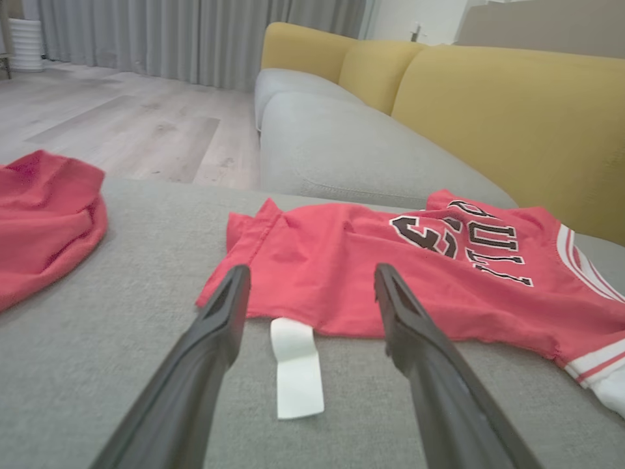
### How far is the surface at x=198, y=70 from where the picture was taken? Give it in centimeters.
323.9

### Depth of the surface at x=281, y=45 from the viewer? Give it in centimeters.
252.1

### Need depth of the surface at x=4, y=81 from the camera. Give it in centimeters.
205.3

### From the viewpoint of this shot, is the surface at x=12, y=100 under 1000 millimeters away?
no

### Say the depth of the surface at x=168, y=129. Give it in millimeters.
1765

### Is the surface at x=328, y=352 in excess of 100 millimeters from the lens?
yes

